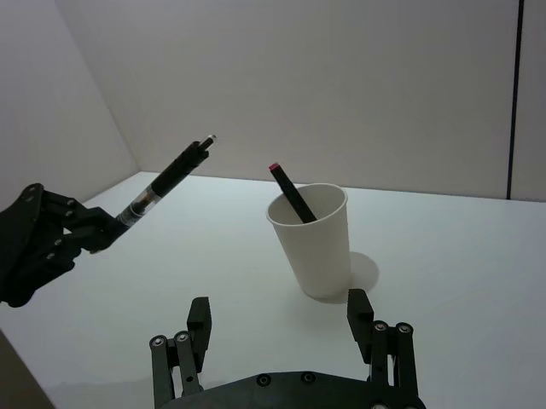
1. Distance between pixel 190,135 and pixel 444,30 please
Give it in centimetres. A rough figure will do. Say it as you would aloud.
fifty-five centimetres
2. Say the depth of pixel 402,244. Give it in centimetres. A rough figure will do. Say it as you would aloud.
forty-three centimetres
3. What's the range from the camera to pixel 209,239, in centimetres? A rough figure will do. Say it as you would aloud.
fifty-seven centimetres
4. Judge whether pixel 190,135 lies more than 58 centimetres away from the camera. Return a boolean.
true
